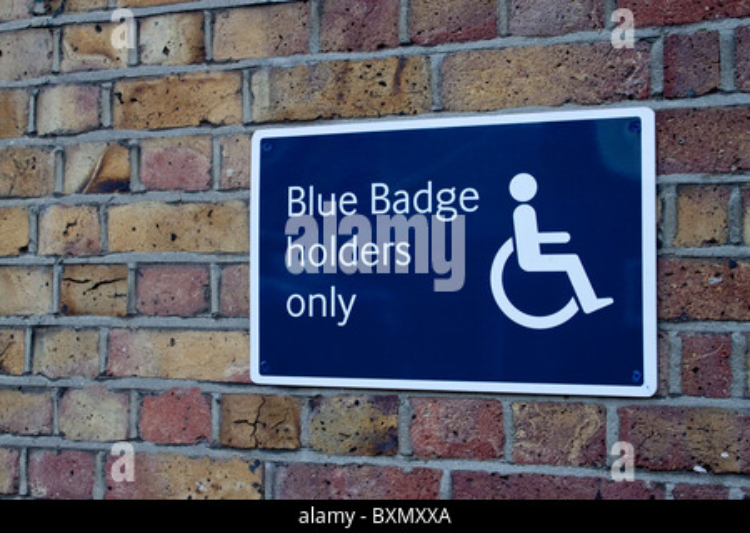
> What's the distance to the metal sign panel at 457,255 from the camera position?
1.231 m, roughly.
